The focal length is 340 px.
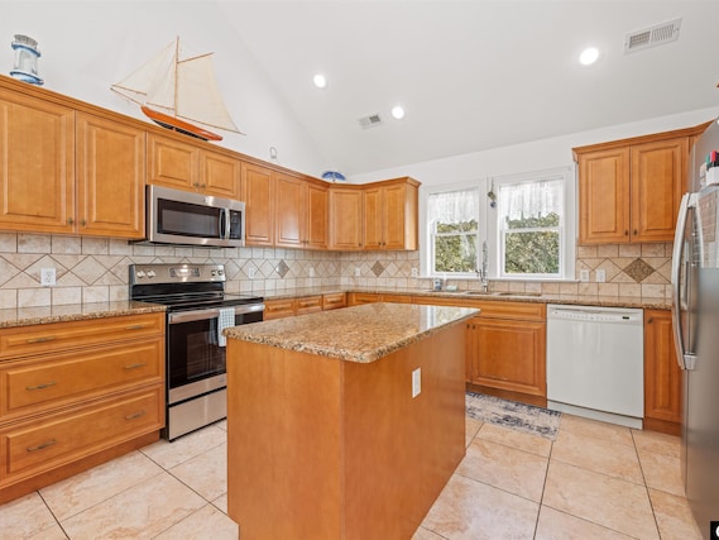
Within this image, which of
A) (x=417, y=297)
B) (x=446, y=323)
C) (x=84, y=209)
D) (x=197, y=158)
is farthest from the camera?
(x=417, y=297)

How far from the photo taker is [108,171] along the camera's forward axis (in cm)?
245

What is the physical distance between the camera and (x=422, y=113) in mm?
3800

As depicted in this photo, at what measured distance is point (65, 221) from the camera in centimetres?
226

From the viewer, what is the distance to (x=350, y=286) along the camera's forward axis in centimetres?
494

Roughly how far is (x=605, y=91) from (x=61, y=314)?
443cm

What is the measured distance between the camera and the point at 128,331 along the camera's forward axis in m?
2.29

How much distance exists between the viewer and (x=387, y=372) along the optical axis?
1.38m

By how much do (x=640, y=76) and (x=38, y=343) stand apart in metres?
4.65

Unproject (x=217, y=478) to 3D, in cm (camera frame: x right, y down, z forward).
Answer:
(-84, 124, 206)

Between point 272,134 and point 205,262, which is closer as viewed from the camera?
point 205,262

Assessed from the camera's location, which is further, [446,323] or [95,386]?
[95,386]

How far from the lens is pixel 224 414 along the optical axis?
2811 millimetres

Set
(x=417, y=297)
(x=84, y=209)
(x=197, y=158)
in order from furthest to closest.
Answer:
(x=417, y=297) → (x=197, y=158) → (x=84, y=209)

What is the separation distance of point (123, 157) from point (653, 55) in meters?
4.12

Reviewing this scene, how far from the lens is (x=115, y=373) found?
2231 mm

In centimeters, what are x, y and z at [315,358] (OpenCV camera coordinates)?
(-16, 31, 123)

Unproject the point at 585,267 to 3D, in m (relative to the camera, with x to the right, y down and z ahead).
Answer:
(2.23, -0.02, 3.32)

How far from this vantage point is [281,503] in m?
1.34

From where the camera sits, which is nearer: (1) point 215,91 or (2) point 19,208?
(2) point 19,208

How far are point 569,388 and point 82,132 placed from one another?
4.11m

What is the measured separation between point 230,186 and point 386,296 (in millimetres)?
1993

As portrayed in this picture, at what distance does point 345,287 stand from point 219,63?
2991mm
